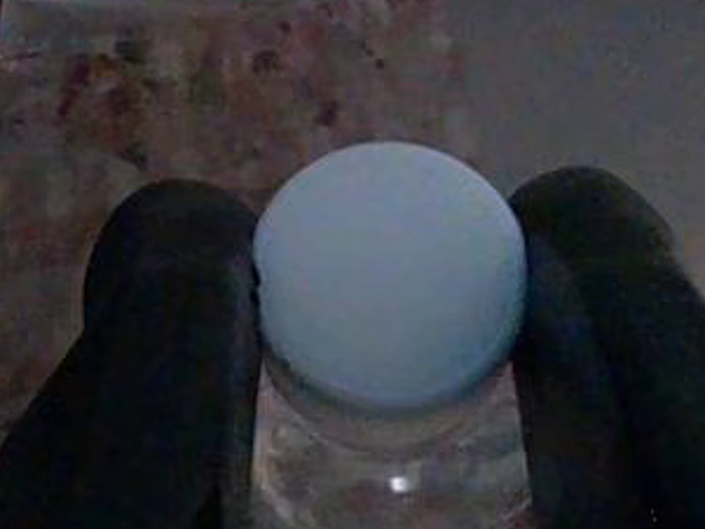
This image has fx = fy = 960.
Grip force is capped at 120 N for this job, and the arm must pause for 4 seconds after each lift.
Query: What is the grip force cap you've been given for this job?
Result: 120 N
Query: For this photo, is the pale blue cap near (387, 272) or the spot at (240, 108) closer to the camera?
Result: the pale blue cap near (387, 272)
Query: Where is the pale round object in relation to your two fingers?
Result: Between them
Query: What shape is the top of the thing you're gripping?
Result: Its top is round, like a disc.
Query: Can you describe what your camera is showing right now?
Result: Two dark gripper fingers are holding a clear container with a pale blue-white round top, above a blotchy reddish-brown surface beside a plain grey one.
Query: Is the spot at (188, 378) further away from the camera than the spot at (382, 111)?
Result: no
